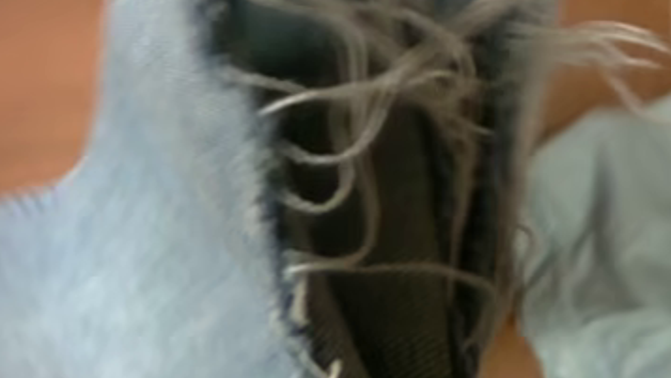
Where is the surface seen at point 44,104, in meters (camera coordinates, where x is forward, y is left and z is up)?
(0.444, 0.193, 0.057)

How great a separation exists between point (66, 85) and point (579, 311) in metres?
0.360

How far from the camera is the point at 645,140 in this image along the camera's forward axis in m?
0.209

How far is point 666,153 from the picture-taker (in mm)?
204

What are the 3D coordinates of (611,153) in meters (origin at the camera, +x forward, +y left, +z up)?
(0.216, -0.104, 0.013)

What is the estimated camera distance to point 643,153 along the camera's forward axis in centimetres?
20.9

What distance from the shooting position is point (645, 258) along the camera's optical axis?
7.97 inches

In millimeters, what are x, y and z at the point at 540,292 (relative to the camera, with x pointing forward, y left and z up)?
(228, -80, -40)

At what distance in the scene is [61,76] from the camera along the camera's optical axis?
1.430 ft

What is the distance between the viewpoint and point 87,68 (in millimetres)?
420

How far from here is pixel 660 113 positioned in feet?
0.681

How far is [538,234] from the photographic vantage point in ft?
0.759

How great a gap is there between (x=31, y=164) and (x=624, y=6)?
1.282ft

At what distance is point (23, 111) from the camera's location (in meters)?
0.458
